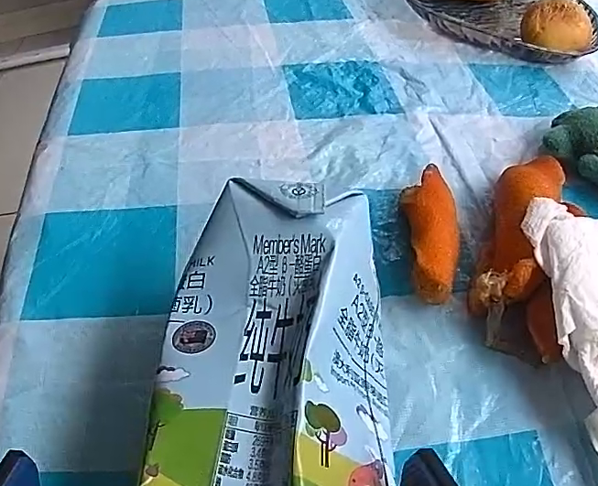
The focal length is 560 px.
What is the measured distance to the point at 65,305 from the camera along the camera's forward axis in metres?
0.184

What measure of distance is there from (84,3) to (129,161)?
1317mm

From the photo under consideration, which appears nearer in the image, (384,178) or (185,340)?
(185,340)

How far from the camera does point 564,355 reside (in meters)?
0.159

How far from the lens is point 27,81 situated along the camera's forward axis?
1183mm

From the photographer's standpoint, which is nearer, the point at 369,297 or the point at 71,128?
the point at 369,297

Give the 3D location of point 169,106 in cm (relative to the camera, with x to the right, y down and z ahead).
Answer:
(-6.3, -7.0, 27.4)

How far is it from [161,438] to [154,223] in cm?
11.8

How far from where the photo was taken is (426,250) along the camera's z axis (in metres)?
0.188

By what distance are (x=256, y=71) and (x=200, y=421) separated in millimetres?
227

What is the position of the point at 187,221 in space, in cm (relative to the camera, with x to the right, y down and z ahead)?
(-4.3, -0.8, 21.6)

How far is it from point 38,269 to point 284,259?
0.107 metres

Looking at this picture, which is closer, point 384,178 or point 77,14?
point 384,178

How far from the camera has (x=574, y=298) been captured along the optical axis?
16.0cm

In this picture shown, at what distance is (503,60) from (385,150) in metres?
0.137

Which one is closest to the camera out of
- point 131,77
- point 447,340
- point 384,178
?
point 447,340

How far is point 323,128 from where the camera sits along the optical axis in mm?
263

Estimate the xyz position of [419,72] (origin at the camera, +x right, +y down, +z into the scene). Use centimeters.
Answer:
(7.0, -9.6, 30.5)

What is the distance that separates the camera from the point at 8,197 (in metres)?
0.895

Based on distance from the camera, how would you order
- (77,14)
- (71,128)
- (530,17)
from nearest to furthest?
1. (71,128)
2. (530,17)
3. (77,14)

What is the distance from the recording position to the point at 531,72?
31.8 centimetres

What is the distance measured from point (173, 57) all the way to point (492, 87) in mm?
182

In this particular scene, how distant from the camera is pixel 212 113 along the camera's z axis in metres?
0.270
